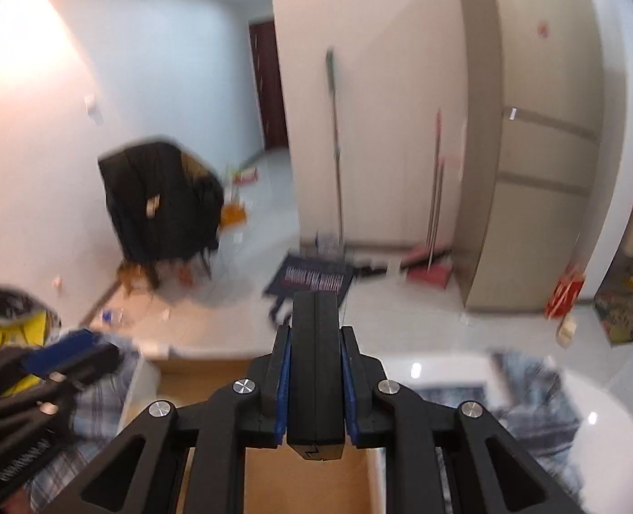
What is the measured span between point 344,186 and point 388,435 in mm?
1507

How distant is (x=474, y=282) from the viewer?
1.14 meters

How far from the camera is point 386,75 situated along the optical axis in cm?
111.3

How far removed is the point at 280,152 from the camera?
4108 mm

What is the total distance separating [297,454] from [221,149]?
326.5 cm

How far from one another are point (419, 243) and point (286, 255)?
0.84 meters

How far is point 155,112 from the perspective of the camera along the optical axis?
1814 mm

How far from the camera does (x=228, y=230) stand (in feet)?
6.99

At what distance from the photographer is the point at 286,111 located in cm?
132.0

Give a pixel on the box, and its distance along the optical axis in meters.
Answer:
[304,489], 0.180 meters

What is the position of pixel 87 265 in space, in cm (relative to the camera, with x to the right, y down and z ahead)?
(-148.7, 4.4, 135.3)

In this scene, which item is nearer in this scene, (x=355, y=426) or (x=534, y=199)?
(x=355, y=426)

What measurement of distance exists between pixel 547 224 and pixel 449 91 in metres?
0.78

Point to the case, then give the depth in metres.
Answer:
(315, 368), 0.093 metres

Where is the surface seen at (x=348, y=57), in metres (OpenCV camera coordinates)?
(0.160, -0.975, 1.098)

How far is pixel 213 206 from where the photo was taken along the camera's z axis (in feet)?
4.11

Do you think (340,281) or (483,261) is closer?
(483,261)

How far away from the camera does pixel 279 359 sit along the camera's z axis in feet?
0.29

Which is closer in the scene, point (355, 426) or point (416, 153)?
point (355, 426)
